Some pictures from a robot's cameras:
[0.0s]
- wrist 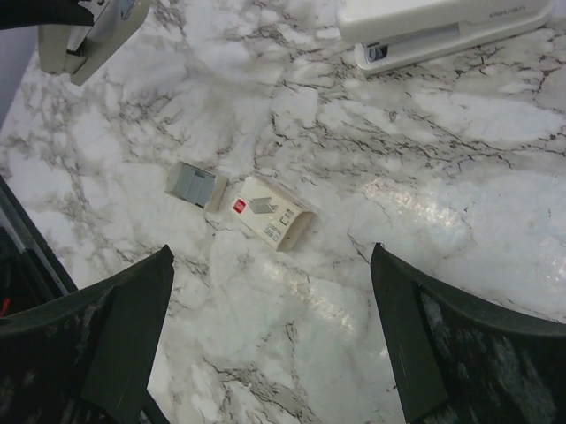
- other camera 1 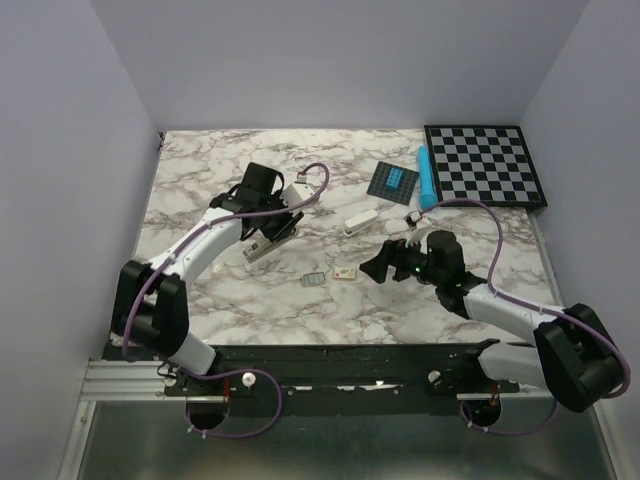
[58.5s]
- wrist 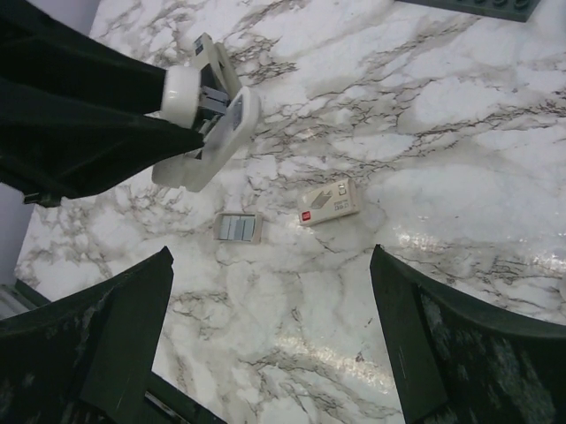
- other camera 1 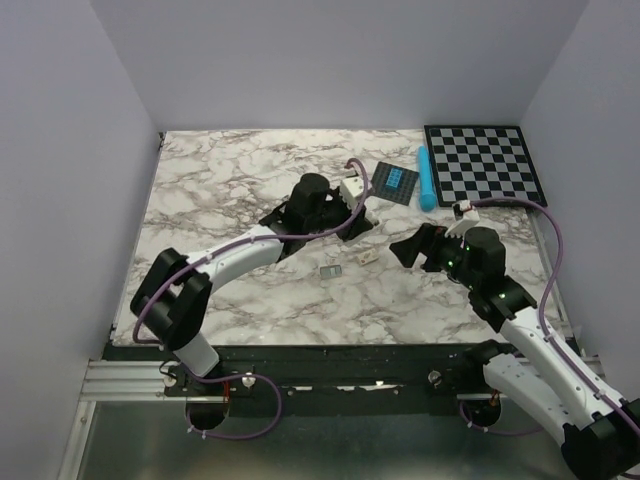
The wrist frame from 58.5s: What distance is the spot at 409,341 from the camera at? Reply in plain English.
Its depth is about 10.3 cm.
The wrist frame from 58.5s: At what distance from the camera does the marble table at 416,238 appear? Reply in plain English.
I'd estimate 28.0 cm.
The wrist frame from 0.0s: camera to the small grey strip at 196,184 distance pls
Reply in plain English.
I'd say 27.9 cm.
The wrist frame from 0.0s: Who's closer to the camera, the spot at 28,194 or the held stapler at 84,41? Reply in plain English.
The held stapler at 84,41 is nearer the lens.
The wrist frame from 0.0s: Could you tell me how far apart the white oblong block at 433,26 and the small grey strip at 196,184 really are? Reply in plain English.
Roughly 19.3 cm in a straight line.
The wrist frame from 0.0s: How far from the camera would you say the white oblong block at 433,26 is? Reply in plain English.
Roughly 18.1 cm from the viewpoint.
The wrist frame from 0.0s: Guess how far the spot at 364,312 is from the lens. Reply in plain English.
That's 20.2 cm.
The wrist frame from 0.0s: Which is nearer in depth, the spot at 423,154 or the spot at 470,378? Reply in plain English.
The spot at 470,378 is the nearer one.
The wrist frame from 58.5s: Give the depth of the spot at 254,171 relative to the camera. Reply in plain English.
The camera is 38.7 cm from the spot at 254,171.
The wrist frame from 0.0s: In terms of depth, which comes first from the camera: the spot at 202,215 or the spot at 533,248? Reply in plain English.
The spot at 533,248 is nearer.
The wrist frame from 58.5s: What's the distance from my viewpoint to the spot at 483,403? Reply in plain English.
The camera is 6.8 cm from the spot at 483,403.
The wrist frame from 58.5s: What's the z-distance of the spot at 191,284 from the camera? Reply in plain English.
The depth is 40.2 cm.
